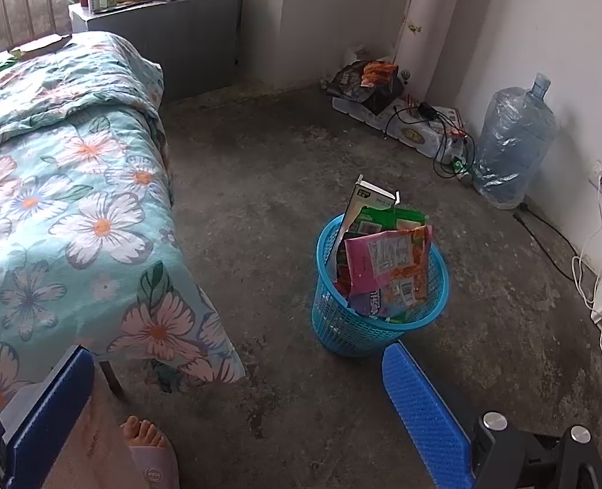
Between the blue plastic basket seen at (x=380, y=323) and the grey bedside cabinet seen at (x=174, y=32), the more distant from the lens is the grey bedside cabinet.
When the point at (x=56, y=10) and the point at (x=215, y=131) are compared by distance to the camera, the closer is the point at (x=215, y=131).
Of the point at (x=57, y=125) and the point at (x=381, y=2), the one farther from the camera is the point at (x=381, y=2).
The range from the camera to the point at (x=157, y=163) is 30.3 centimeters.
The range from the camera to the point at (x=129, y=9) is 86.9 centimeters.
